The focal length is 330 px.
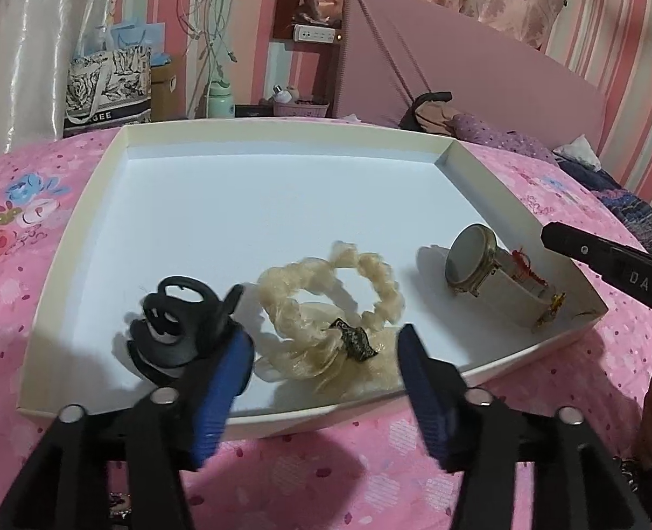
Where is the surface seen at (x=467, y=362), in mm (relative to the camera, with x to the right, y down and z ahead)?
(77, 54, 165)

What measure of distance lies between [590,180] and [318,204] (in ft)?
5.614

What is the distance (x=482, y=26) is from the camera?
102.2cm

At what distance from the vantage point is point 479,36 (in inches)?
41.01

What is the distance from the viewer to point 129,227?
0.191 meters

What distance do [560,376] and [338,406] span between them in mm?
157

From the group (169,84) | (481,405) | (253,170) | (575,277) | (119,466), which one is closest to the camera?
(481,405)

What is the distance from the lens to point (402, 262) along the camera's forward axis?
0.215 meters

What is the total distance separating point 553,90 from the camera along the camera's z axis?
50.52 inches

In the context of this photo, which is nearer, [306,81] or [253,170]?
[253,170]

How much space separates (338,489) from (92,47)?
1.165 m

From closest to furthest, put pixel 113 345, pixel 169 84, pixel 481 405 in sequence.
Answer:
1. pixel 481 405
2. pixel 113 345
3. pixel 169 84

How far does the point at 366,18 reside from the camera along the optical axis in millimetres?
894

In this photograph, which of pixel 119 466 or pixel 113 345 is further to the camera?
pixel 113 345

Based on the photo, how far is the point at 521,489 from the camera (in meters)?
0.113

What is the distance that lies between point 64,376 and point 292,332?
110mm

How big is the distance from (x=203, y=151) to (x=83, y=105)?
56.1cm

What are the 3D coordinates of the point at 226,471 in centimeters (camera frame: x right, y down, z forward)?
(-3.8, 8.1, 10.8)

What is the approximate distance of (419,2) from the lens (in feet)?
2.975

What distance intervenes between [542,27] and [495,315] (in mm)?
1784

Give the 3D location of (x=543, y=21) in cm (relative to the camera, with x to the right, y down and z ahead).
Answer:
(109.4, -118.8, 104.1)

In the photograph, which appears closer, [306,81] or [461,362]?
[461,362]

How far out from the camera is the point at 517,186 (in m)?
0.330
